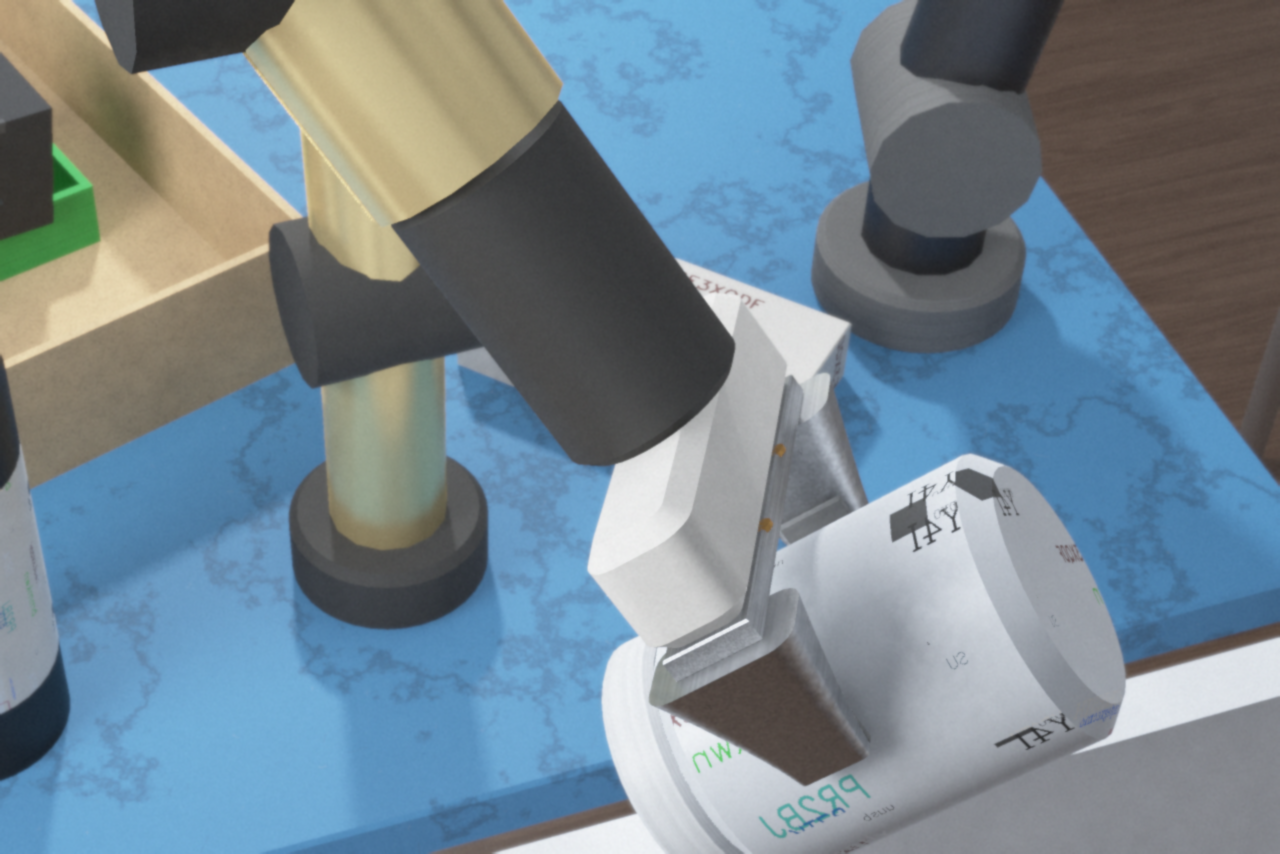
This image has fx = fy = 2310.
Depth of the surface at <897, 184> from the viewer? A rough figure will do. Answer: 42 inches
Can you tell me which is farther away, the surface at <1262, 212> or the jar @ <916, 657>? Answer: the surface at <1262, 212>
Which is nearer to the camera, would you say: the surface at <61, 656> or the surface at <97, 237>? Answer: the surface at <61, 656>
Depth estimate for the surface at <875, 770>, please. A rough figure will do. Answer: 20 inches
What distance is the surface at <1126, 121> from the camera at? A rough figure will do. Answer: 104 inches
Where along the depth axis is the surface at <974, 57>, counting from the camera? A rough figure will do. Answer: 41 inches
